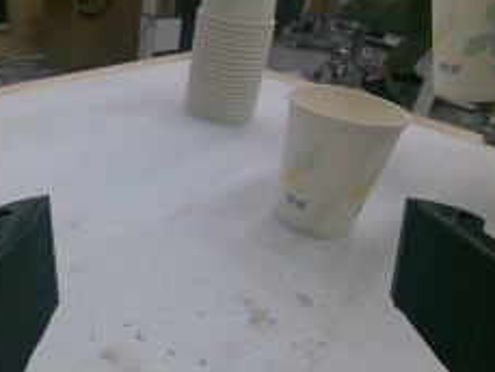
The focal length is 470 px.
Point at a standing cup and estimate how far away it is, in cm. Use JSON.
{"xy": [338, 156], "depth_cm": 26.7}
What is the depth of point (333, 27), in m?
3.473
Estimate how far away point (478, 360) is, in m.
0.079
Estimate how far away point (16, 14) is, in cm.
259.0
